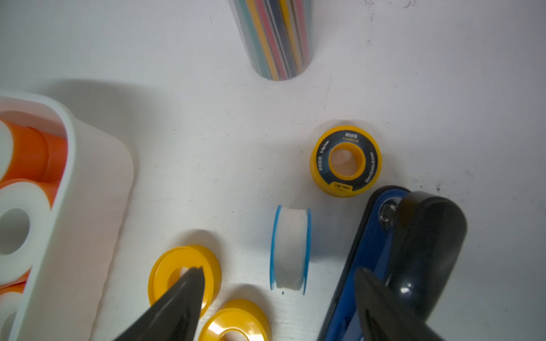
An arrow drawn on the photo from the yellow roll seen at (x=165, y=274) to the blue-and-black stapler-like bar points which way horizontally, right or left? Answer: right
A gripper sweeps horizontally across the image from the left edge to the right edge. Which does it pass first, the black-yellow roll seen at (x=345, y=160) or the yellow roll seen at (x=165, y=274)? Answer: the yellow roll
